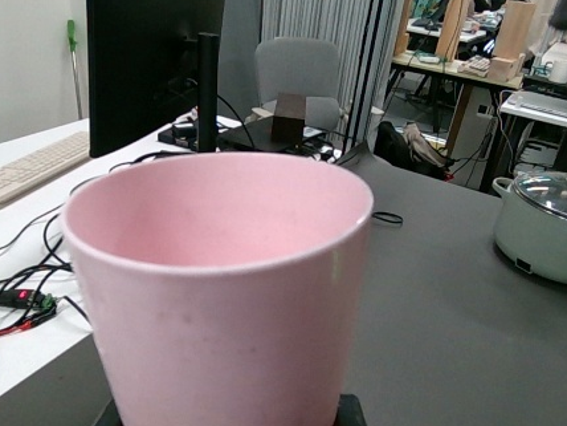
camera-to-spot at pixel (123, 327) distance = 95 millimetres
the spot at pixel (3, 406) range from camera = 576 millimetres
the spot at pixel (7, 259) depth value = 837 millimetres
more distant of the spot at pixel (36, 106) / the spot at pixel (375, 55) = the spot at pixel (36, 106)
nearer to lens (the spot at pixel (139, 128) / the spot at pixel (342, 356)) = the spot at pixel (342, 356)
